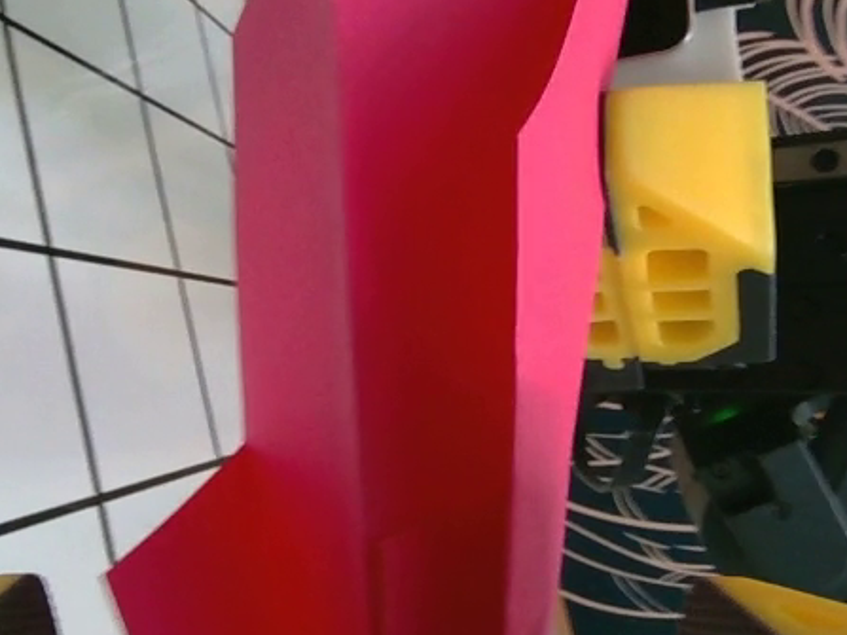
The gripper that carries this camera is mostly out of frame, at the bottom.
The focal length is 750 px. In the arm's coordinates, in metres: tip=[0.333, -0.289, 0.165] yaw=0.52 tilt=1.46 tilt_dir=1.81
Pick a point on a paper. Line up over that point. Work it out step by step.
Paper: pixel (336, 613)
Going straight down, the gripper lands at: (367, 611)
Offset right in the picture ≈ -0.006 m
Offset up in the picture ≈ -0.002 m
Picture right, in the arm's axes = (cos(yaw), sin(yaw)) = (cos(0.52), sin(0.52)) = (0.868, 0.497)
Picture up, in the arm's axes = (-sin(yaw), cos(yaw)) = (-0.497, 0.868)
Move = offset right * picture right + offset up * picture up = -0.006 * (0.868, 0.497) + (-0.002) * (-0.497, 0.868) = (-0.004, -0.005) m
Target = tip + move = (0.333, -0.289) + (-0.004, -0.005) = (0.329, -0.294) m
Distance to move = sqrt((-0.004)^2 + (-0.005)^2) = 0.006 m
Already lined up (within 0.02 m)? 0.006 < 0.02, so yes
